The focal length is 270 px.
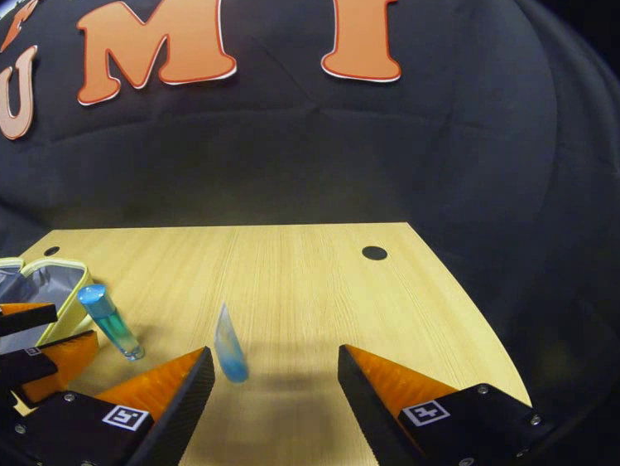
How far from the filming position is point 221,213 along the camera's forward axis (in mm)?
613

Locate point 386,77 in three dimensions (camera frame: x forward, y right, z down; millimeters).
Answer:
(438, 168, -349)

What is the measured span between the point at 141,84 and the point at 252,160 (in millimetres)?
307

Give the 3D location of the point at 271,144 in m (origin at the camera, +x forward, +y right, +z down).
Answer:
(0.513, -0.073, -0.204)

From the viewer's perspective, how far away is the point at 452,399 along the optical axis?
0.073 meters

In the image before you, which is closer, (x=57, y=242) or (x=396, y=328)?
(x=396, y=328)

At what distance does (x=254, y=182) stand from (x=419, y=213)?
1.395 feet

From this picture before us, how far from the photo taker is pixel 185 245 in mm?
564

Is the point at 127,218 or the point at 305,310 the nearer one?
the point at 305,310

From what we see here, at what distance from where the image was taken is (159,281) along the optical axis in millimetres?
445

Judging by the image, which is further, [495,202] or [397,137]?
[495,202]

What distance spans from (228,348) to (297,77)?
50.9 cm

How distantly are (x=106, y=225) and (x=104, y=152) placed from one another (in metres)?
0.250

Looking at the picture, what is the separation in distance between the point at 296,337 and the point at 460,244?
57.3 centimetres

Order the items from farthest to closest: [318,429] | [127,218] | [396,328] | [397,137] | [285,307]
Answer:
[127,218] > [397,137] > [285,307] > [396,328] > [318,429]

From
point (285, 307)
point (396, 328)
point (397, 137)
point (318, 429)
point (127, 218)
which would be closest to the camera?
point (318, 429)

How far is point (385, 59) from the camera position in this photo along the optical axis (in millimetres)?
411

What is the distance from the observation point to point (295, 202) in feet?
2.012

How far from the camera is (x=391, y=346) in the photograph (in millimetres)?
339

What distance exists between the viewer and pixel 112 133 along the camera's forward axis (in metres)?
0.427

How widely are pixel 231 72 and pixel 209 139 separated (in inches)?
6.49

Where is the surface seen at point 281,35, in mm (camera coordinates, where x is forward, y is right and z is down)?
(363, -33, -414)

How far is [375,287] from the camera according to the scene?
456 millimetres
